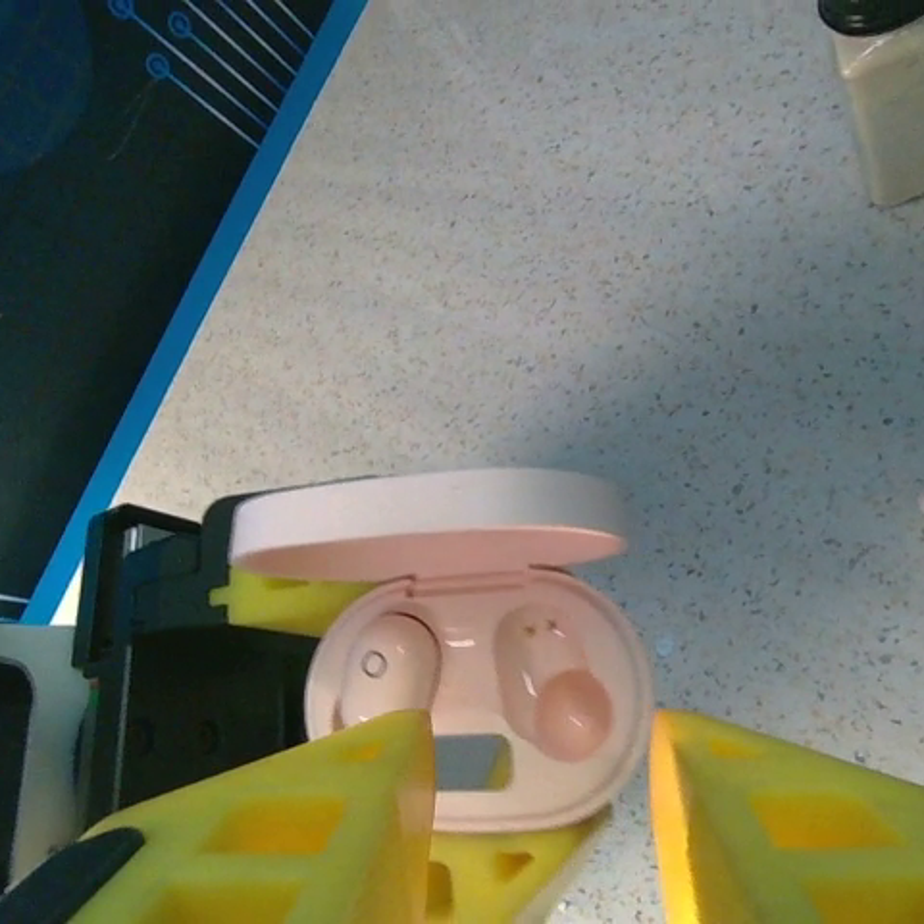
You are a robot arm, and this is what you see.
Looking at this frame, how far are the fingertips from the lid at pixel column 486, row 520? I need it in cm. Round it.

3 cm.

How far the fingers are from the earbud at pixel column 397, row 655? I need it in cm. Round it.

4 cm.

